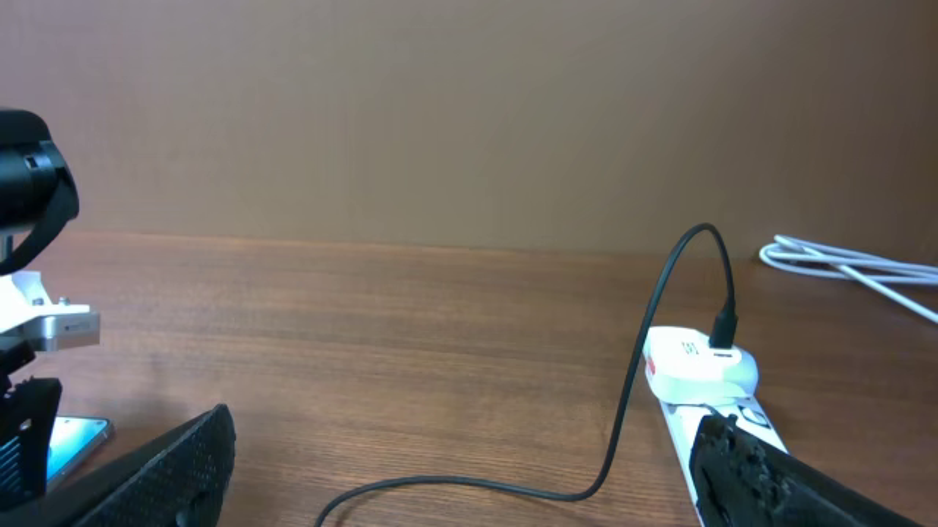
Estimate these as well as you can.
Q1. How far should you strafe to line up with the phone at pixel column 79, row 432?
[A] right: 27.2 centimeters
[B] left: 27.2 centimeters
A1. B

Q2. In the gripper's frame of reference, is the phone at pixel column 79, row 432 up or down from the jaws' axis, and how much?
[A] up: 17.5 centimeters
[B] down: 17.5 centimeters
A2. B

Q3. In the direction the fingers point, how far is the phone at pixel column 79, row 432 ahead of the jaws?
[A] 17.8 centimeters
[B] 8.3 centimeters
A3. A

